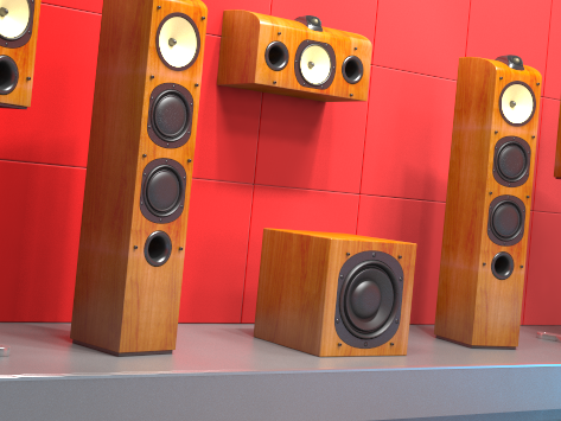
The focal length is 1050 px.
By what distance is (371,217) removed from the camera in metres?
4.10

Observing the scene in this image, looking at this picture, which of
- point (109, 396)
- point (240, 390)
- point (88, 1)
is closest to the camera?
point (109, 396)

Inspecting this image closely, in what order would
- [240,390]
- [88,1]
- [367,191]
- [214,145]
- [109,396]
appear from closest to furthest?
[109,396]
[240,390]
[88,1]
[214,145]
[367,191]

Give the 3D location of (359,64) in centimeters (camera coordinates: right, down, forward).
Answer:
(28, -51, 371)

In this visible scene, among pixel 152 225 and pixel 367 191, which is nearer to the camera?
pixel 152 225

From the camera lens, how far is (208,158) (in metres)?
3.63

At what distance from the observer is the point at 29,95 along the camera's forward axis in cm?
268

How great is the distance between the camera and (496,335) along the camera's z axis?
379 centimetres

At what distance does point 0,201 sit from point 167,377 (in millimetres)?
895

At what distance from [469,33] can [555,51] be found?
1.79 feet

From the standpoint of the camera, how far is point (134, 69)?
9.37 feet

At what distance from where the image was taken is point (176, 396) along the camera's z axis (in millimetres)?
2694

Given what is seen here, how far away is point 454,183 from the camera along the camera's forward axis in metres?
3.89

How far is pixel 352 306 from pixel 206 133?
32.0 inches

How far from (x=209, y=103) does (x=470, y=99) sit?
0.96 meters

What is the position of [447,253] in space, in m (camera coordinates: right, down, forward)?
(0.61, 0.15, 3.90)

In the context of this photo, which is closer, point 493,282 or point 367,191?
point 493,282

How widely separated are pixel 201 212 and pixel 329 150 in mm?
604

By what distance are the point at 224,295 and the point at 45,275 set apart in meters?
0.69

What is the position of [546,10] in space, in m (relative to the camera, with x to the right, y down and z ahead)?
(1.16, -0.88, 4.62)

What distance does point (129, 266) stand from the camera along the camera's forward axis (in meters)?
2.84

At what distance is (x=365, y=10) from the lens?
4.01 metres

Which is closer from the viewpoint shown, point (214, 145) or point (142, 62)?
point (142, 62)
